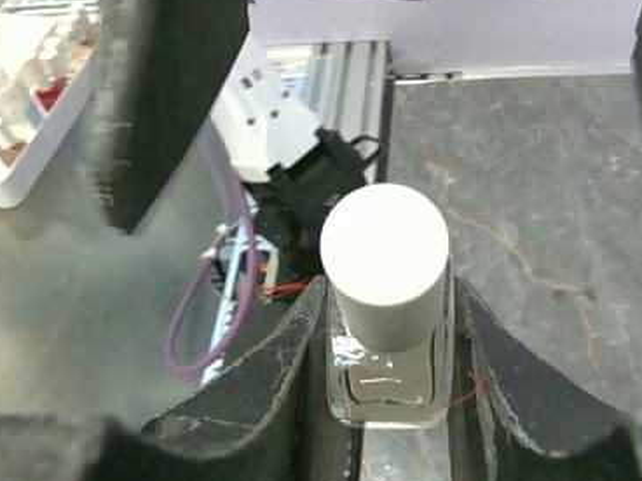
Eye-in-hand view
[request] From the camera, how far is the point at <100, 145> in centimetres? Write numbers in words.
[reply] nine centimetres
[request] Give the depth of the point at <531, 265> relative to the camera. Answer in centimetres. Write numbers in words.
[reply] fifty-nine centimetres
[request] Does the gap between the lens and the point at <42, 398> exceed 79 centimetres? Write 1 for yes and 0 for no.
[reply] 0
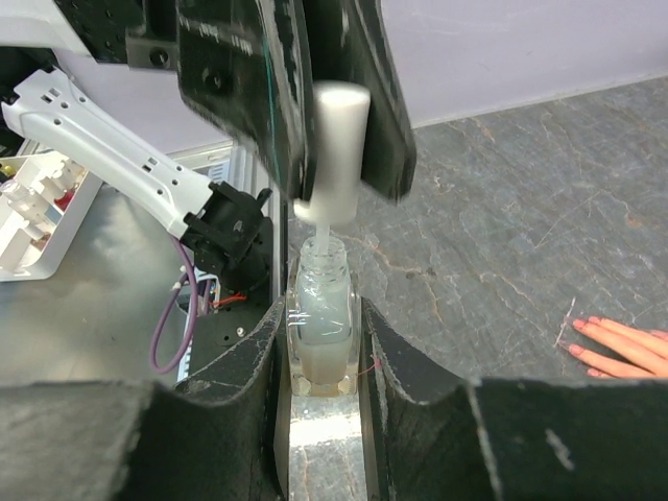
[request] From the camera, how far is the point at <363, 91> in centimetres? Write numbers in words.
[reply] nine centimetres
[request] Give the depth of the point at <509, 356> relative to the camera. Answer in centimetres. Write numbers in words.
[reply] forty-three centimetres
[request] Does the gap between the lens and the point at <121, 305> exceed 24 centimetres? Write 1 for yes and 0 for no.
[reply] 1
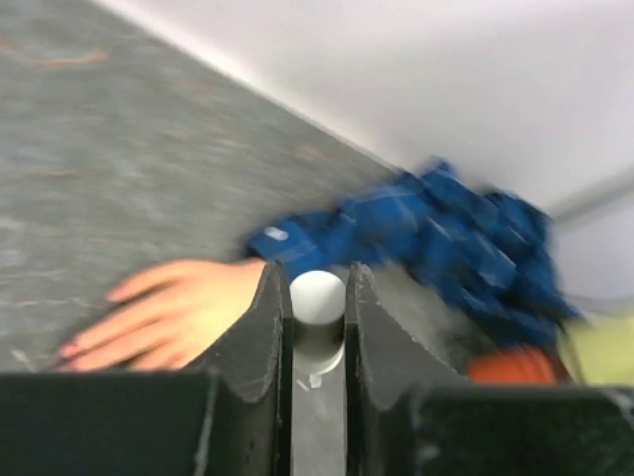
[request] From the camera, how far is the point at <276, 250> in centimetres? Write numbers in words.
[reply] fifty-one centimetres
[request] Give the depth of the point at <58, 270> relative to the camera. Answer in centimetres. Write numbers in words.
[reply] forty-one centimetres
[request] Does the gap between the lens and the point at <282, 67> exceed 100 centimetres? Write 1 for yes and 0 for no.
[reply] 0
